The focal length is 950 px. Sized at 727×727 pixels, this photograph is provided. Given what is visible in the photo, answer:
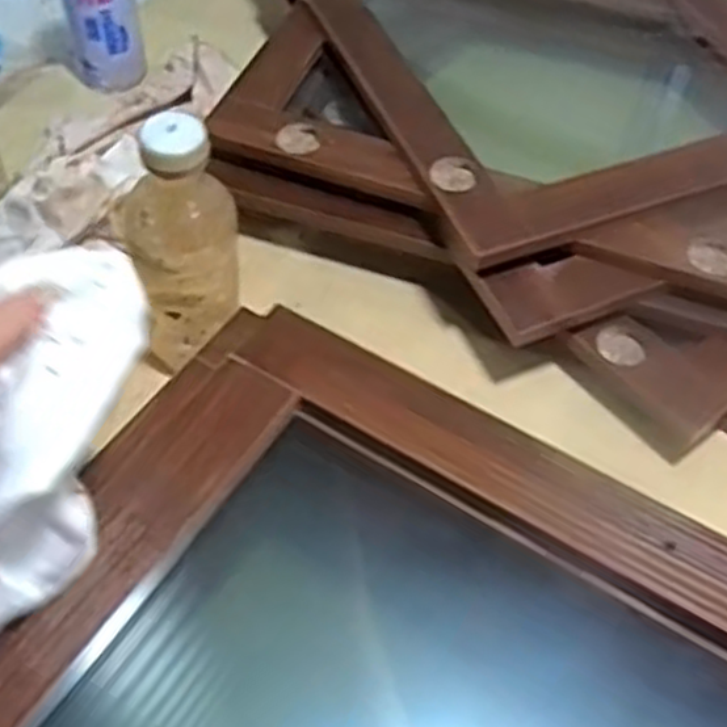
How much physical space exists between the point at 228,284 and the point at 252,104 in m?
0.19

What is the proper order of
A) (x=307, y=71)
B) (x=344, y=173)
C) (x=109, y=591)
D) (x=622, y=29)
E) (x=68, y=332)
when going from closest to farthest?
1. (x=68, y=332)
2. (x=109, y=591)
3. (x=344, y=173)
4. (x=307, y=71)
5. (x=622, y=29)

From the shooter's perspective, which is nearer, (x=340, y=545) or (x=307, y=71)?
(x=340, y=545)

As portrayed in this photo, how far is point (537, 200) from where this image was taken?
2.203 ft

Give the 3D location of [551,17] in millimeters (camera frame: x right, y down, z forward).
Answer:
(177, -326, 887)

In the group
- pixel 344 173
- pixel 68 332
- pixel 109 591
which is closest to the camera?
pixel 68 332

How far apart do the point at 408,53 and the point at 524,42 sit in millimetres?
111

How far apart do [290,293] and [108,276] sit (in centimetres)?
34.7

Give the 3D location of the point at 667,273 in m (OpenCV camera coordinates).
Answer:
(0.213, -0.063, 0.669)

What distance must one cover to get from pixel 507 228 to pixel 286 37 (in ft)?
0.94

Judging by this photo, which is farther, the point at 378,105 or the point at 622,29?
the point at 622,29

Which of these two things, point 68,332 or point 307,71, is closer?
point 68,332

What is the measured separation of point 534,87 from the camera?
87.0 cm

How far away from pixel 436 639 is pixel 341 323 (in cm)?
25.0

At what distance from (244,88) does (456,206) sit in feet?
0.71

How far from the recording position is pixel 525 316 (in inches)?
25.61

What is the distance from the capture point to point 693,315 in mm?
671

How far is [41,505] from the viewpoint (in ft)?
1.27

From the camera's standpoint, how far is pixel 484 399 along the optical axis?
0.69 metres

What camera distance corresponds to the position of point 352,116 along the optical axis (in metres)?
0.79

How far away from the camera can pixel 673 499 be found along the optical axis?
656 mm

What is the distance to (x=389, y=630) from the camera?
612 millimetres

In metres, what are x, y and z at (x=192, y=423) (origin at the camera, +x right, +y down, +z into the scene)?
(-0.086, 0.030, 0.472)
